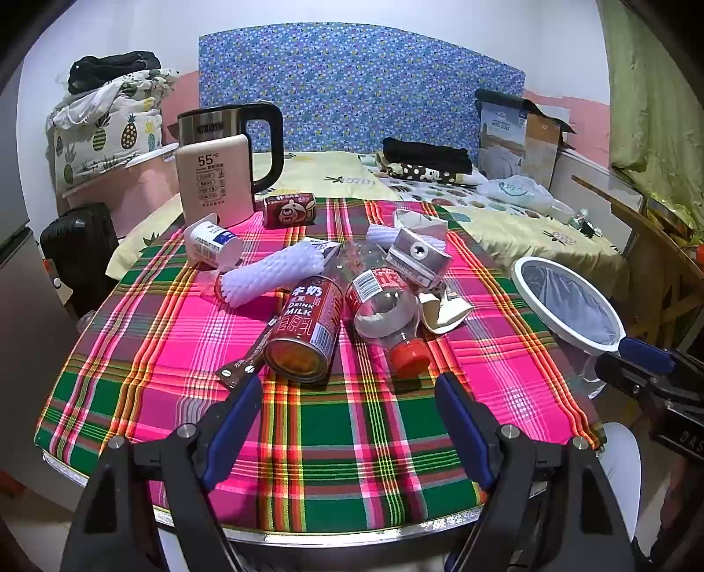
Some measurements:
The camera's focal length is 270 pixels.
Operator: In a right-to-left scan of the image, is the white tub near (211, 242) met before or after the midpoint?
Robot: After.
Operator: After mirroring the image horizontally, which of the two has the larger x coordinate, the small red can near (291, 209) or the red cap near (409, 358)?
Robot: The small red can.
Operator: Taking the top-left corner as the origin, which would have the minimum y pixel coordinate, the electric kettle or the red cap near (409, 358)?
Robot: The electric kettle.
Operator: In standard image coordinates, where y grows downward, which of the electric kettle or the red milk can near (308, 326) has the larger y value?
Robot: The red milk can.
